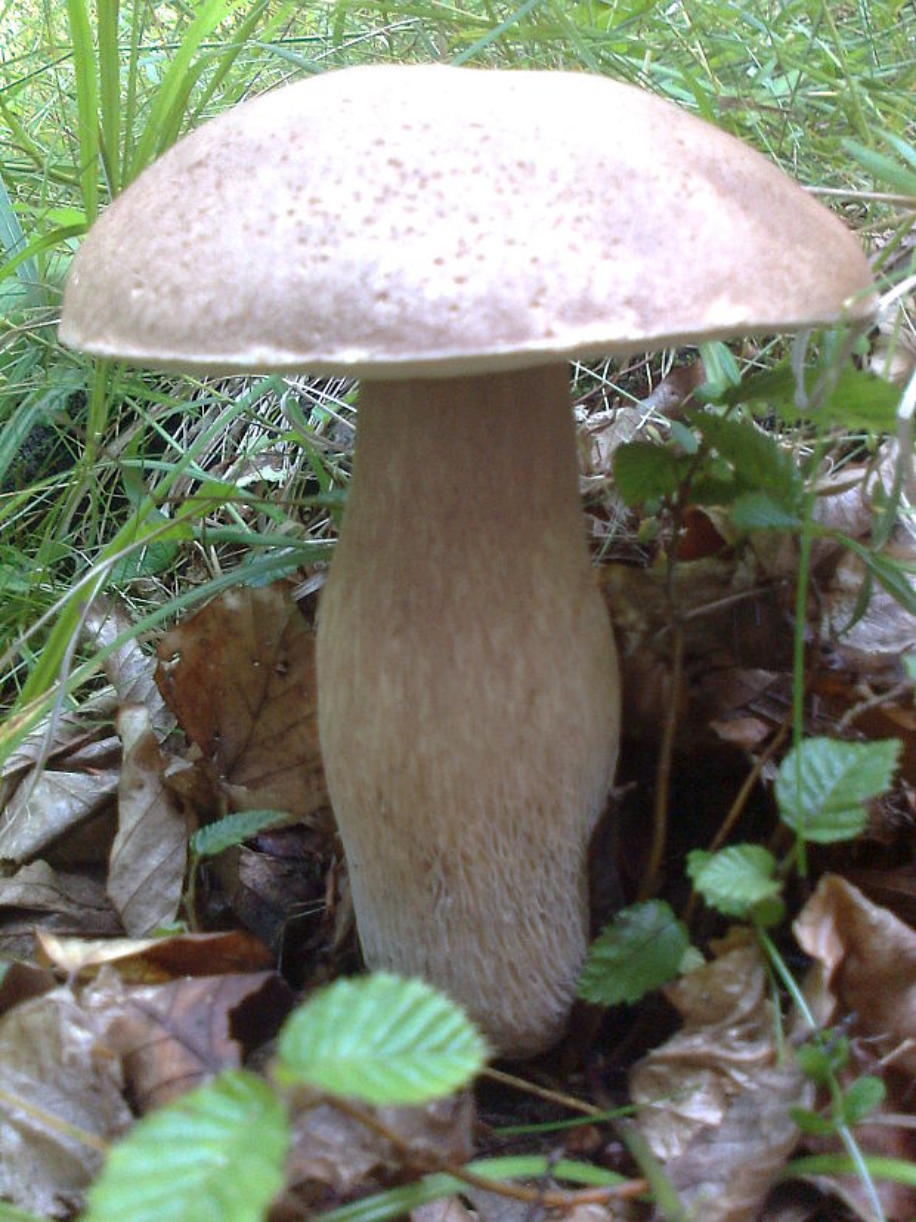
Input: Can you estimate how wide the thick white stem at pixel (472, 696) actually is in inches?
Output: roughly 2.1 inches
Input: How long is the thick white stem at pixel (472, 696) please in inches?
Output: roughly 4.9 inches
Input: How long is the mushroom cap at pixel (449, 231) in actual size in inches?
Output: roughly 4.5 inches
